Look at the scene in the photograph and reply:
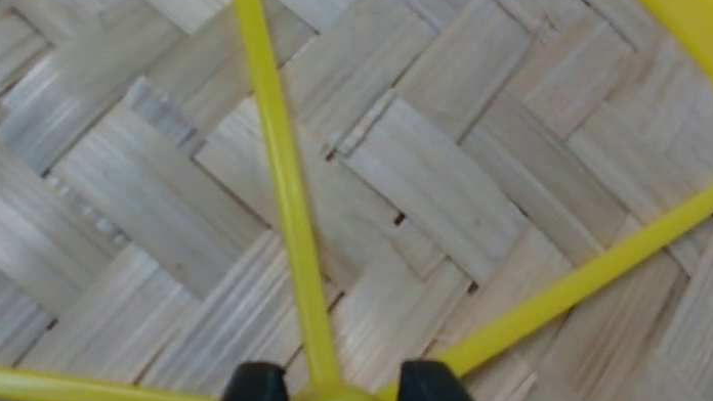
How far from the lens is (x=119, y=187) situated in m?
0.113

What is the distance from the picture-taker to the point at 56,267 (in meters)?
0.109

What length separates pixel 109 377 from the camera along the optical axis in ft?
0.351

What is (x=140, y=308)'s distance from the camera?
110 millimetres

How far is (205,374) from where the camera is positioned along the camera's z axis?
0.110 m

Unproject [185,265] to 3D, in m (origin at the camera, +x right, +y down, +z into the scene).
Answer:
(-0.021, 0.008, 0.113)

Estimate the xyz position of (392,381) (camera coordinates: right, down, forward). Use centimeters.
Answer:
(0.5, 2.3, 11.7)

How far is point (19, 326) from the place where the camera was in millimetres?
107

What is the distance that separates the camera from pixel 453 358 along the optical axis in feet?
0.395

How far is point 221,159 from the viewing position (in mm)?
118

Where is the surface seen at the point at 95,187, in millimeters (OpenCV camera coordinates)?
(-32, -2, 112)

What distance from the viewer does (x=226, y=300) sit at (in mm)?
113
